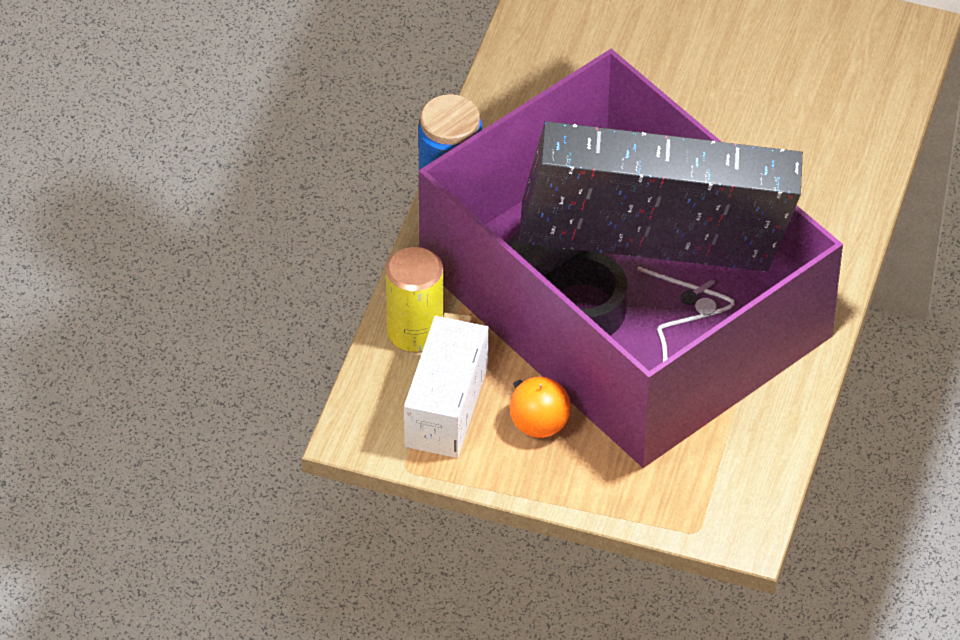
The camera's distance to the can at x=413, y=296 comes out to 466 cm.
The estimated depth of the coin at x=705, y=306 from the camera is 478 cm.
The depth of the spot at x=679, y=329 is 477 cm.
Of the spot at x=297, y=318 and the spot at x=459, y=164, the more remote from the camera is the spot at x=297, y=318.
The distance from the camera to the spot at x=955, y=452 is 543 cm.
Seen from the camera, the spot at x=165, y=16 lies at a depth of 592 cm.
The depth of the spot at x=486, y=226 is 465 cm.
